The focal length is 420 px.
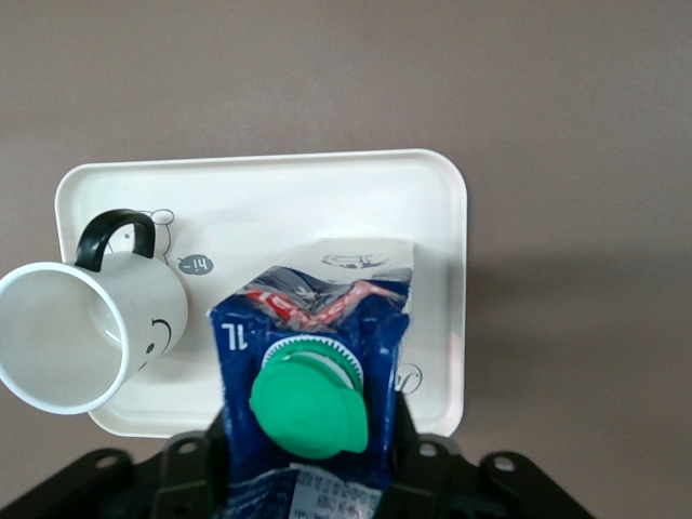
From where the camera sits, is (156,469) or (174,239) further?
(174,239)

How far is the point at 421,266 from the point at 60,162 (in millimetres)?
288

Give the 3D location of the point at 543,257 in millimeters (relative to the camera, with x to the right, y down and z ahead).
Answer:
(137, -2, 293)

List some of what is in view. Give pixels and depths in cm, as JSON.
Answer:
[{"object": "milk", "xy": [308, 357], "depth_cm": 10.9}]

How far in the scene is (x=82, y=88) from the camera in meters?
0.311

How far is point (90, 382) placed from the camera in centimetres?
26.7

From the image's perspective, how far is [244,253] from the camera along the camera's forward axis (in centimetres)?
31.4

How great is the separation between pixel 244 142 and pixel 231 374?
0.738ft

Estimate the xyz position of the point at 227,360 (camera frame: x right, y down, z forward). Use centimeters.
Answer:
(-3.4, 2.8, 11.7)

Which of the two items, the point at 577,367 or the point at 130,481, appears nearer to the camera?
the point at 130,481

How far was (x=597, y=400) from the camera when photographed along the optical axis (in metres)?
0.304

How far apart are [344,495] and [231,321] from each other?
2.23 inches

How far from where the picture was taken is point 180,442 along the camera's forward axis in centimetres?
11.8

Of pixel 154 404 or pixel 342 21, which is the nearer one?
pixel 342 21

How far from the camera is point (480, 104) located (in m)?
0.283

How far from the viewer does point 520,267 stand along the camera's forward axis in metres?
0.296

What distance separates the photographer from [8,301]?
24.2 cm

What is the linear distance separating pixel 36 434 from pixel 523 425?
0.409m
